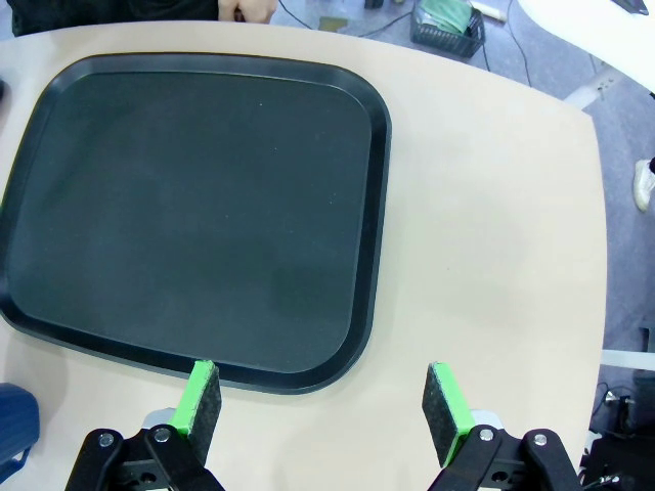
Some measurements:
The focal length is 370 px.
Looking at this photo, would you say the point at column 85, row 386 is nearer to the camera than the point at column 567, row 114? Yes.
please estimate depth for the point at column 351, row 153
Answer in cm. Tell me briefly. I'd say 29.1 cm.
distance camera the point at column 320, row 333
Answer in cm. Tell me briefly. Maybe 26.8 cm.
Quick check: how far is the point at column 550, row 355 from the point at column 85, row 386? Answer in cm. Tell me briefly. My estimate is 40.8 cm.
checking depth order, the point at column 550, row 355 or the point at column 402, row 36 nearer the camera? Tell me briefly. the point at column 550, row 355
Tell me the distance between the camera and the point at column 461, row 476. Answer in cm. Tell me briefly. 7.9 cm, roughly.
